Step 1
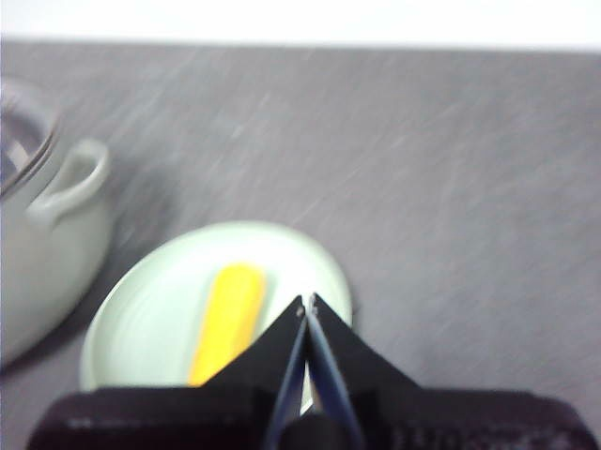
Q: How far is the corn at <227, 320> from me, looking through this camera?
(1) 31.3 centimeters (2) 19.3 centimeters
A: 1
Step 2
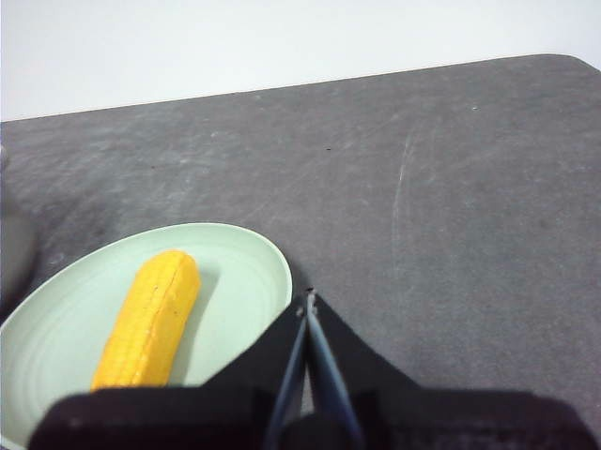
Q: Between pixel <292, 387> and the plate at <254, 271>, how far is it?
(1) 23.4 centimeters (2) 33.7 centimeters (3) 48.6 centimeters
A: 1
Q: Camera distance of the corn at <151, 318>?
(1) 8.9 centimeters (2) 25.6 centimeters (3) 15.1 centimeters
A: 2
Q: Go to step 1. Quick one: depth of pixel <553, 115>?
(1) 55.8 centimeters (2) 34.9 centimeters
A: 1
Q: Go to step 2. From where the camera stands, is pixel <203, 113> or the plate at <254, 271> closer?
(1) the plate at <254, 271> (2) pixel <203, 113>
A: 1
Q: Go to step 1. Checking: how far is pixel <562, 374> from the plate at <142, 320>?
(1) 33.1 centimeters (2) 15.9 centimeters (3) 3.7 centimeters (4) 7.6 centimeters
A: 1
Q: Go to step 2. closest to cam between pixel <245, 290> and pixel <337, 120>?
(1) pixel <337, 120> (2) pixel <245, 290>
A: 2
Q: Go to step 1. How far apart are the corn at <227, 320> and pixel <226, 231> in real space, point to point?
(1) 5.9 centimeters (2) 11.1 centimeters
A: 2
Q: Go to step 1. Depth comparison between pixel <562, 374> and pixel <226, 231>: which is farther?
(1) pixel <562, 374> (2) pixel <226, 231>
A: 2
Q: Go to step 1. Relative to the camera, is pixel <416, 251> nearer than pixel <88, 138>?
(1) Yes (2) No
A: 1
